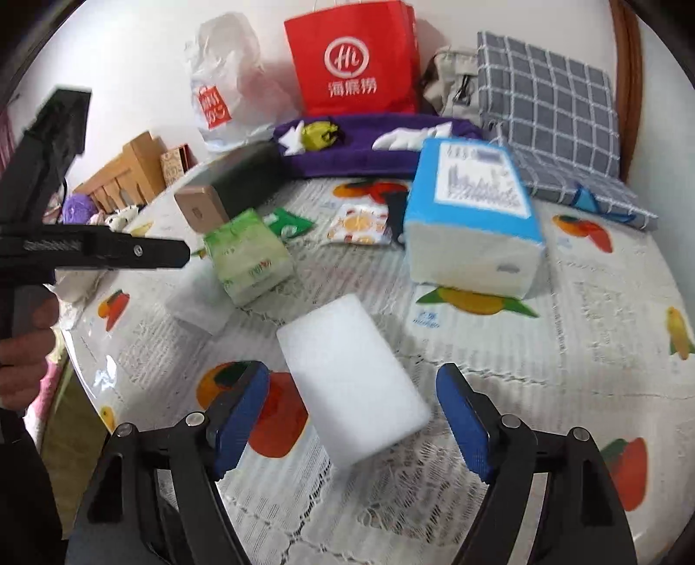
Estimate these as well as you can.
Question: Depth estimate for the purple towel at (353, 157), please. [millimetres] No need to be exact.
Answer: 280 millimeters

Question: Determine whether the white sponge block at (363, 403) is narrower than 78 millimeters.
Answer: Yes

